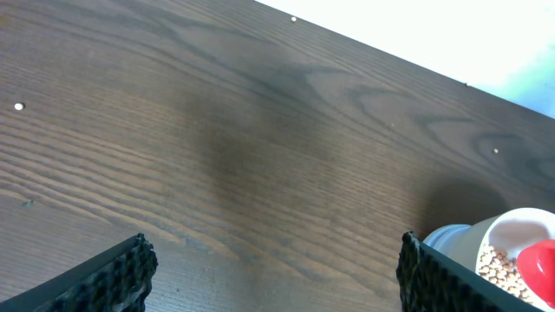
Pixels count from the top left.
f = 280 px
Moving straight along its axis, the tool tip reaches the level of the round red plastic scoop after 13.0 centimeters.
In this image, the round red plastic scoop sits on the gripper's right.
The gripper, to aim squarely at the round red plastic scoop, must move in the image down.
